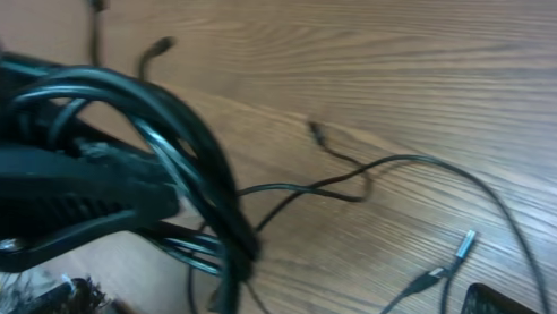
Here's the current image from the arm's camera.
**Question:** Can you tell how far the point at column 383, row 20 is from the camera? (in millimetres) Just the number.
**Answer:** 441

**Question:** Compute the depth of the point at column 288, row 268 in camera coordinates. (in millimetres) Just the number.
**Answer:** 437

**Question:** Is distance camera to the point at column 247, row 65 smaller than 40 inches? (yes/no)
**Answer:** Yes

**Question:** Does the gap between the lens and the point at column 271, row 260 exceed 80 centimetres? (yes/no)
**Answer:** No

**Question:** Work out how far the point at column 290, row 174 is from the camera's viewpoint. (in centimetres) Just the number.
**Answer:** 46.5

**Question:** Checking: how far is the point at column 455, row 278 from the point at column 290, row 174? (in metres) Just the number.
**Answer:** 0.218

